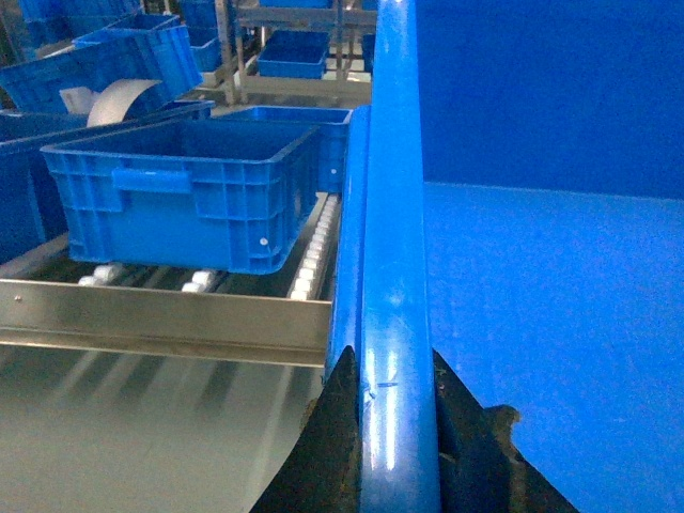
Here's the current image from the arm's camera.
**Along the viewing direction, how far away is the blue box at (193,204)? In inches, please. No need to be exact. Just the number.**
23

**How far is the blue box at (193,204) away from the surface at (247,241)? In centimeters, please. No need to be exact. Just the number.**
9

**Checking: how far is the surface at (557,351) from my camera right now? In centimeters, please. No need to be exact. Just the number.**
26

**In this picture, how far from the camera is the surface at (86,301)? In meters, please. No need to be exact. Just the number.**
0.57

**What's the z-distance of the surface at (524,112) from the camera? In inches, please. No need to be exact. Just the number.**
10

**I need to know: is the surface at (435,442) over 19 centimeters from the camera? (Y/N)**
N

